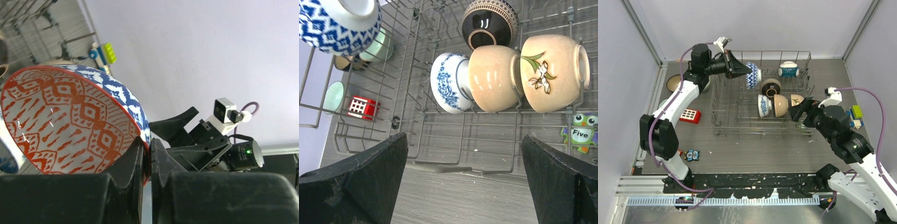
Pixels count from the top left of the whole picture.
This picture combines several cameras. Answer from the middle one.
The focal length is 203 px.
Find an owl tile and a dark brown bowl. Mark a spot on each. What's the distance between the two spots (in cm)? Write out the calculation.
Owl tile: at (583, 133), depth ≈ 32.0 cm
Dark brown bowl: at (489, 21), depth ≈ 35.0 cm
Gap across the image ≈ 24.2 cm
Depth gap = 35.0 - 32.0 = 3.0 cm
Straight-line distance = √(gap across the image² + depth gap²) = √(24.2² + 3.0²) = 24.4 cm
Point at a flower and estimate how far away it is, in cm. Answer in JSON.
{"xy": [544, 70], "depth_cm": 25.4}
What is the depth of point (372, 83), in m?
0.656
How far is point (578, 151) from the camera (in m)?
0.319
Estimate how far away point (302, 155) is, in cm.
71.3
